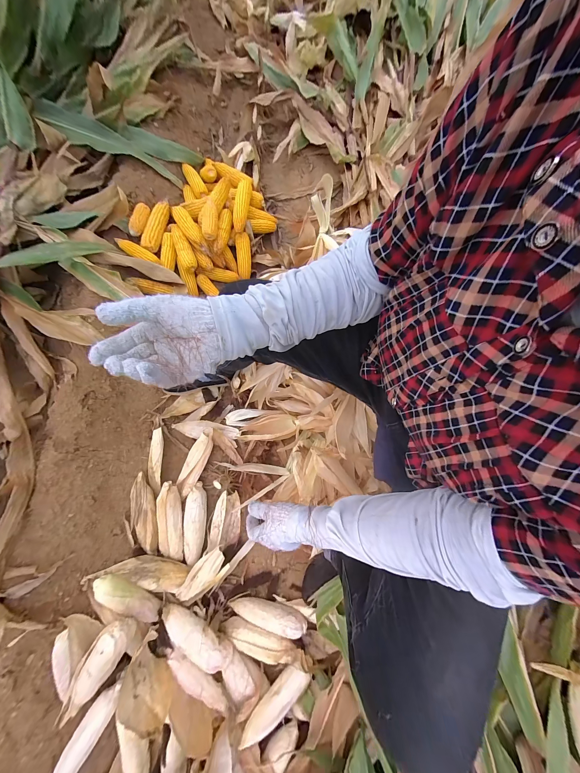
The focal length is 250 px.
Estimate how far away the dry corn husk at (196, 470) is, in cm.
76.0
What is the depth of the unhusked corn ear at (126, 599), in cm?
59.9
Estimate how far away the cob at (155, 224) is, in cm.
89.1
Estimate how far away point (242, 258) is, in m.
0.95
